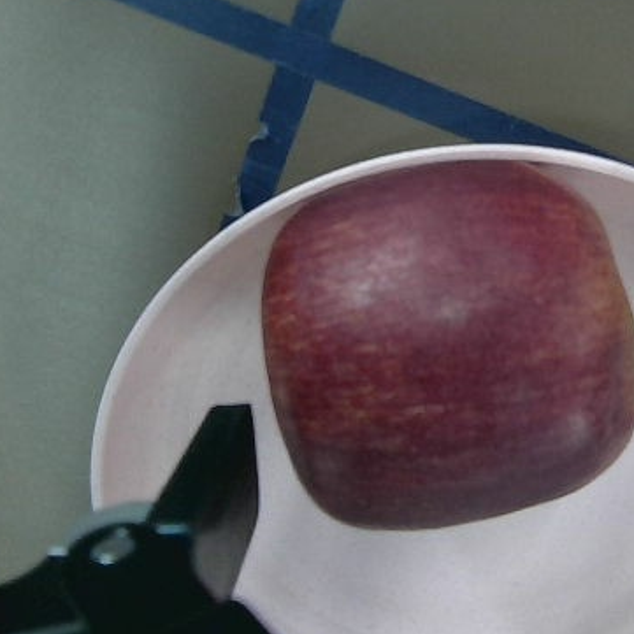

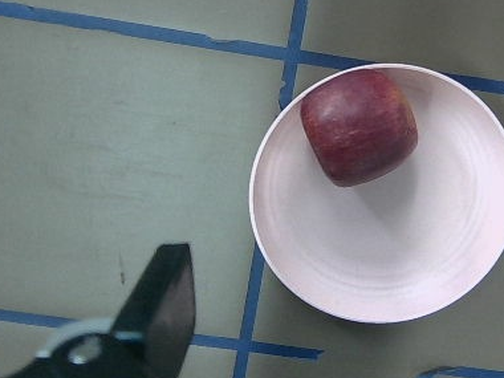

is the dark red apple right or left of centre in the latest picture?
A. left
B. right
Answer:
B
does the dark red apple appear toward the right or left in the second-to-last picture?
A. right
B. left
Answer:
A
